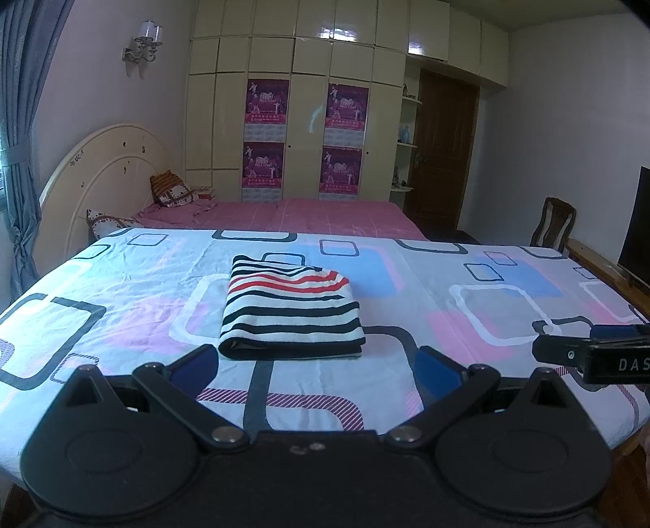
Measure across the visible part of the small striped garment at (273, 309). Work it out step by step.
Actual span ~ 19.8 cm
Edges: (225, 306), (359, 315)
Apparent span = sqrt((359 - 225)**2 + (315 - 306)**2) = 134 px
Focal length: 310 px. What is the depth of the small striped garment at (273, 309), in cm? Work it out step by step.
Depth = focal length * actual span / apparent span = 310 * 19.8 / 134 = 45.8 cm
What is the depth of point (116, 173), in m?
1.31
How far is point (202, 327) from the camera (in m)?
0.44
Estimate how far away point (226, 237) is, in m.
0.81
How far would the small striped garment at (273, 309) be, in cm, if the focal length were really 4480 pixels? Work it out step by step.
Depth = focal length * actual span / apparent span = 4480 * 19.8 / 134 = 662.0 cm
